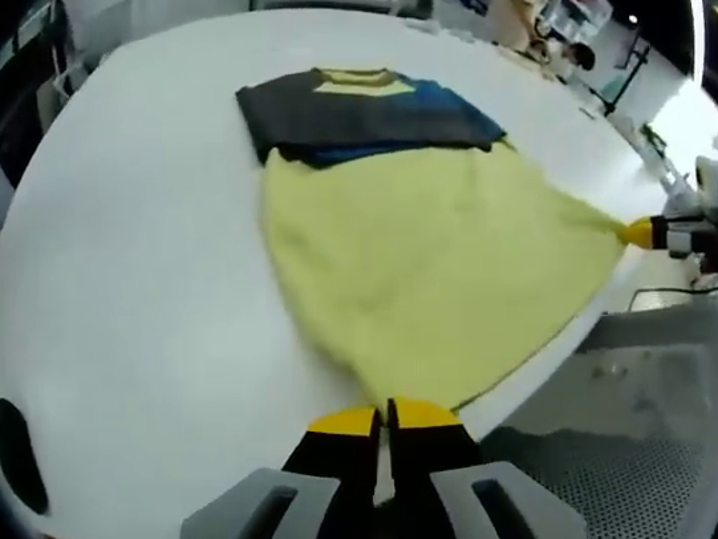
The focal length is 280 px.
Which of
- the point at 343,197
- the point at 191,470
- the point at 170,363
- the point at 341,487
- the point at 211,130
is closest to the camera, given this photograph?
the point at 341,487

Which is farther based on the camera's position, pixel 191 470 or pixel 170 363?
pixel 170 363

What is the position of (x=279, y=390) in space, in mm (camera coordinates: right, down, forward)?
(-47, 70, 148)

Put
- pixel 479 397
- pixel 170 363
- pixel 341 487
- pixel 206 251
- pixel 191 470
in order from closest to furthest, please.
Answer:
pixel 341 487 → pixel 191 470 → pixel 170 363 → pixel 479 397 → pixel 206 251

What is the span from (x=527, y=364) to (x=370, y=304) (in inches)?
5.15

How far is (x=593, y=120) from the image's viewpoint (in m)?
0.794

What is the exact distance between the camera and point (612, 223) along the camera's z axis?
25.7 centimetres

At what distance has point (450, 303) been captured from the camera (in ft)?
0.578

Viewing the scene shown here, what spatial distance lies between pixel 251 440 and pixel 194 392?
1.73 inches

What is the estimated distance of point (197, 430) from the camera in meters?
0.125

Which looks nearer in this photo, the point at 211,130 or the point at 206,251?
the point at 206,251

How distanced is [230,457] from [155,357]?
76 millimetres

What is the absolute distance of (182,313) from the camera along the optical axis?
15.7 cm

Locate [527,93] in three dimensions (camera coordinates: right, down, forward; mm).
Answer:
(468, -506, 581)

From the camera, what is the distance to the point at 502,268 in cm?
20.5

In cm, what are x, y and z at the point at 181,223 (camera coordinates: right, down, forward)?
(-14.0, -3.6, 18.8)

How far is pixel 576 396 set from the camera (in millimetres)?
167

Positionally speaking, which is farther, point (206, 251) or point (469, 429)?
point (206, 251)

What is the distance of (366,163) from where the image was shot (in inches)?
9.83

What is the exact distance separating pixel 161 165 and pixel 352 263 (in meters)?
0.218

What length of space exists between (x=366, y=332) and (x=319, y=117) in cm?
23.1

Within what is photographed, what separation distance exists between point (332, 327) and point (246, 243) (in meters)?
0.087

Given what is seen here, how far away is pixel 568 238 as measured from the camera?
242 mm
